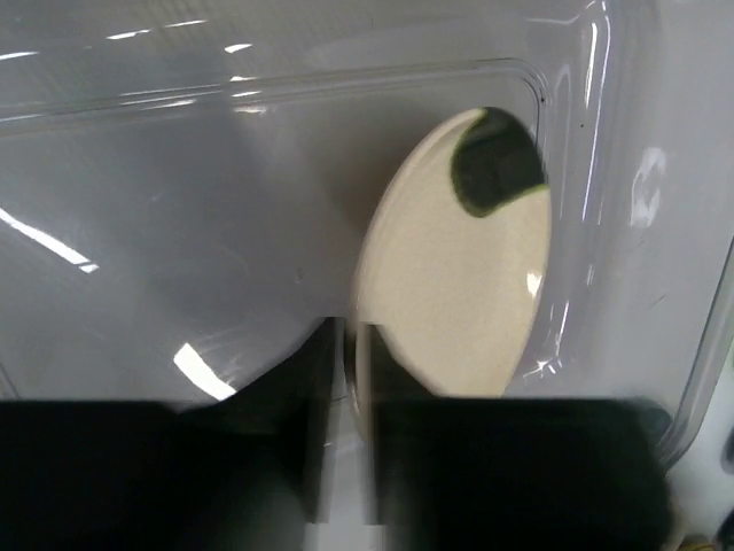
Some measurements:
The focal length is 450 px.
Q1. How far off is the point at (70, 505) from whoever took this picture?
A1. 0.030 m

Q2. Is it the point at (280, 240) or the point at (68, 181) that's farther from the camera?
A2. the point at (280, 240)

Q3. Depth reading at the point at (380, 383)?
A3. 0.090 m

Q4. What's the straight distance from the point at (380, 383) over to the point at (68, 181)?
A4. 0.167 m

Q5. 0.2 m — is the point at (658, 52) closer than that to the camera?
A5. no

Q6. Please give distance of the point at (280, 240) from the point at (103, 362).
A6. 0.104 m

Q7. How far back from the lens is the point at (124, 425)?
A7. 0.033 m

